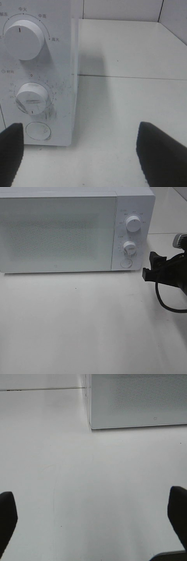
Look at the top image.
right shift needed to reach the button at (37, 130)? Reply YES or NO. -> NO
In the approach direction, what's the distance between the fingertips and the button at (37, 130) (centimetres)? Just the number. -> 13.5
